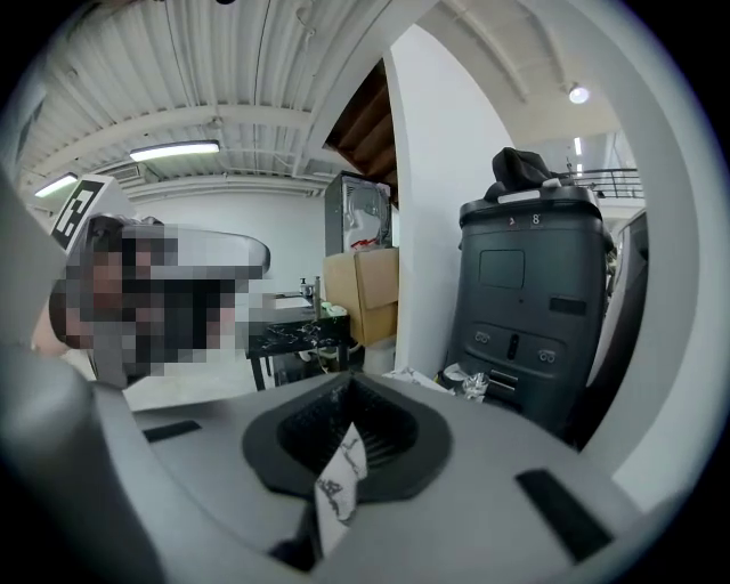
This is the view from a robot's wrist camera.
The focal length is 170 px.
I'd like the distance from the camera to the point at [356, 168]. 2.03 metres
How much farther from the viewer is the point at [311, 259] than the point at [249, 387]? 1.87 metres
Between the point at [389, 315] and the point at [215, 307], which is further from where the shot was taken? The point at [389, 315]
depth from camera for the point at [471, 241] 0.56 metres
